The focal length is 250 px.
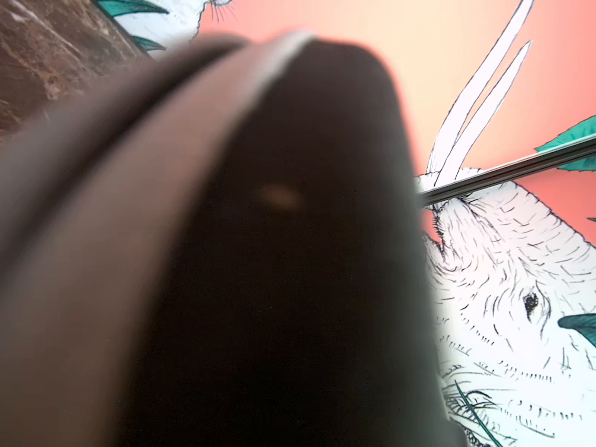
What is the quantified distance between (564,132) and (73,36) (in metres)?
0.941

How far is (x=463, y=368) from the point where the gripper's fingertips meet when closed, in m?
0.658

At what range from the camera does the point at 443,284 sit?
65.2 cm

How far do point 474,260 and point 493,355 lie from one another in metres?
0.210

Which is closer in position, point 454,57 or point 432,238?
point 454,57

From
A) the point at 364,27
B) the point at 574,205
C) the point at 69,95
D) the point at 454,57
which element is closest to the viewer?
the point at 69,95

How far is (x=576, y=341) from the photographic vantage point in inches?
19.04

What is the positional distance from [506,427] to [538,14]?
0.719 meters

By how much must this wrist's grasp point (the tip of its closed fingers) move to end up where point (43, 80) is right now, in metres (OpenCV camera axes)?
(-0.246, -0.175, 0.152)

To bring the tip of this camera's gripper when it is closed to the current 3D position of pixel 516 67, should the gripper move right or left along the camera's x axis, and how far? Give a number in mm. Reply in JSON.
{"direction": "right", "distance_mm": 410}

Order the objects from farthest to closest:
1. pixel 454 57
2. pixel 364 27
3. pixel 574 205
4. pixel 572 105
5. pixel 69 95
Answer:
pixel 574 205
pixel 572 105
pixel 454 57
pixel 364 27
pixel 69 95

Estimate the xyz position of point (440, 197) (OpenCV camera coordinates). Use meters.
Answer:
(0.433, -0.075, 0.731)

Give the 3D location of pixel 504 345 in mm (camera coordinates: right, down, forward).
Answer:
(467, 257, 540)

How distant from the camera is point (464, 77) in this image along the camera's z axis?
45.6 cm

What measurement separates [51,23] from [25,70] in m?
0.069

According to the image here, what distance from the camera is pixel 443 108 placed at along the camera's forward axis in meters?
0.513

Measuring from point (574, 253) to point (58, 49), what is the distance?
0.946m

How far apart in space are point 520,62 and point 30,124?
2.337 ft

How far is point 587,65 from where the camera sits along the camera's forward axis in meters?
0.438

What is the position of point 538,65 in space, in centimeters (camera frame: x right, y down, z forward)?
(45.8, -28.2, 43.9)

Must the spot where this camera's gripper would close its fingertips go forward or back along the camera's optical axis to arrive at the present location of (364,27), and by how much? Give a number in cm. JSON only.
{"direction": "forward", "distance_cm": 28.4}

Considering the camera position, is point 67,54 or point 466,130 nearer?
point 67,54

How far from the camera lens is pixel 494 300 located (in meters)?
0.581

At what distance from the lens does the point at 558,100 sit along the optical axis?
1.634ft

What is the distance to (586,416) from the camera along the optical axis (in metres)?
0.443

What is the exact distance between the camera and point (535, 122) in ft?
1.781

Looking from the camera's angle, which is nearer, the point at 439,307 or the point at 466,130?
the point at 466,130
